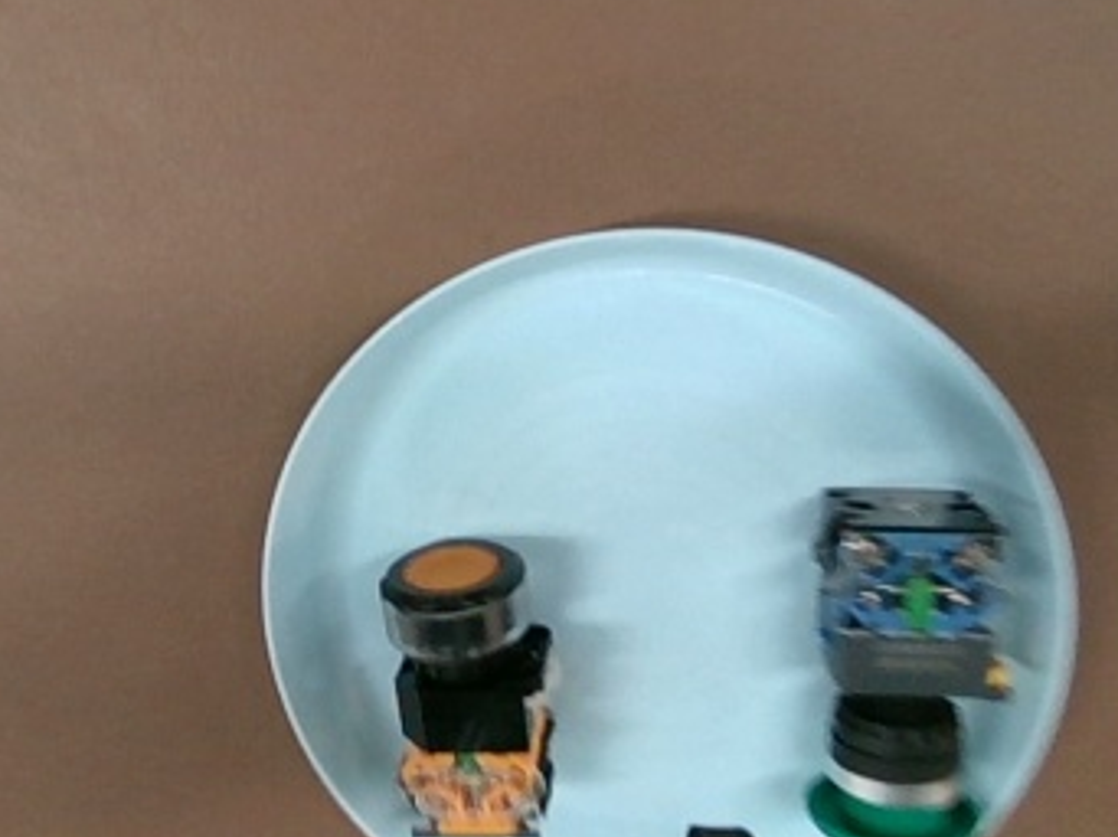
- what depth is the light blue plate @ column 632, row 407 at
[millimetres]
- 298 mm
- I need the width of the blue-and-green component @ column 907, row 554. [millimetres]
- 36 mm
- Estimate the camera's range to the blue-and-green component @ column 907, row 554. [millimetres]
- 269 mm
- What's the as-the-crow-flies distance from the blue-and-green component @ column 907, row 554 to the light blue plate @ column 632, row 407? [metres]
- 0.07 m
